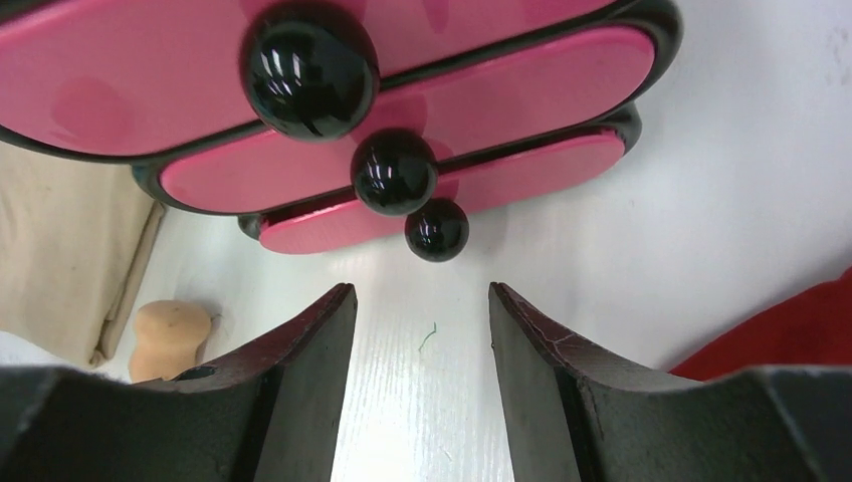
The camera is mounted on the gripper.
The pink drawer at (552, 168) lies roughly 8.8 cm from the fingertips.
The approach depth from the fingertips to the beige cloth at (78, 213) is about 11.2 cm.
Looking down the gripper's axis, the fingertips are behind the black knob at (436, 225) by 4.6 cm.
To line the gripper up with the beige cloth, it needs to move 22.5 cm to the left.
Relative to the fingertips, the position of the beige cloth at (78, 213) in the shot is higher.
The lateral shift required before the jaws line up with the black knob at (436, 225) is 0.7 cm to the right.
